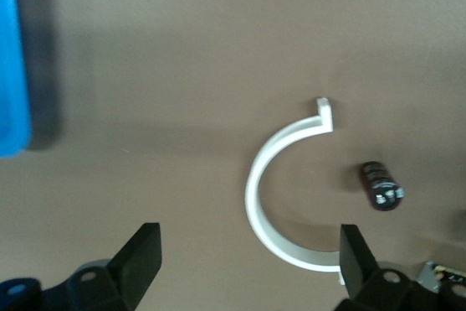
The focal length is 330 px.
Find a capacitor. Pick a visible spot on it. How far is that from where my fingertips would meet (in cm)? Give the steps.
Where the fingertips would meet: pixel (250, 243), depth ≈ 16.4 cm
Capacitor: pixel (380, 184), depth ≈ 27.5 cm
Ahead = object depth - fingertip depth = 27.5 - 16.4 = 11.1 cm
Right of the fingertips ≈ 10.4 cm
Down from the fingertips ≈ -0.8 cm
Distance = sqrt(ahead^2 + right^2 + down^2) = sqrt(11.1^2 + 10.4^2 + (-0.8)^2) = 15.2 cm
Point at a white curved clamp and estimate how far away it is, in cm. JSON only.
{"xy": [255, 205], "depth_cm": 31.7}
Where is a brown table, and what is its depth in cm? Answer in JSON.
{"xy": [251, 17], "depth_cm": 28.9}
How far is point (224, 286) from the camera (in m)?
0.374
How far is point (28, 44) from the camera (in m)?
0.307
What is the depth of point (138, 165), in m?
0.337
